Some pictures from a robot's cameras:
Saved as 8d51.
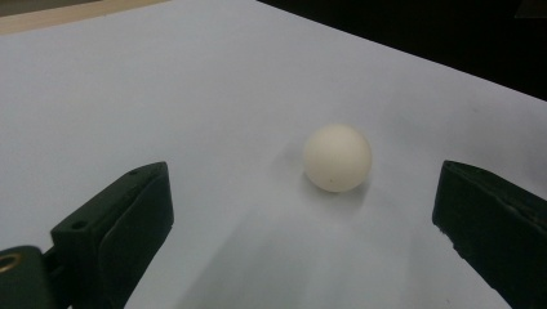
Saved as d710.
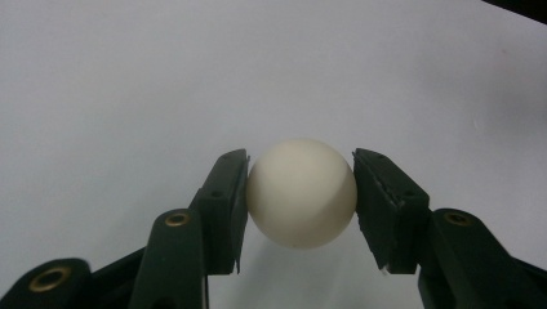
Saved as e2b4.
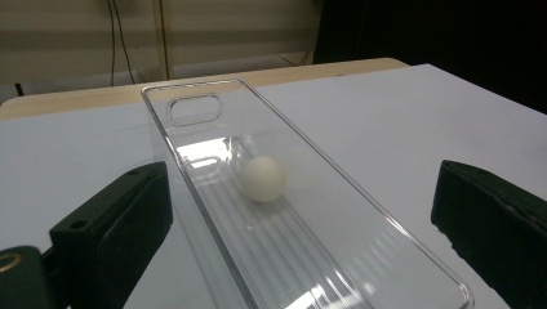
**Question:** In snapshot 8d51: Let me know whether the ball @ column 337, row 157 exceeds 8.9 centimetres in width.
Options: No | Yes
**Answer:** No

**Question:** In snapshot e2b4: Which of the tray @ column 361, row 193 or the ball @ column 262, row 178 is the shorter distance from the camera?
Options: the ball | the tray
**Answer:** the tray

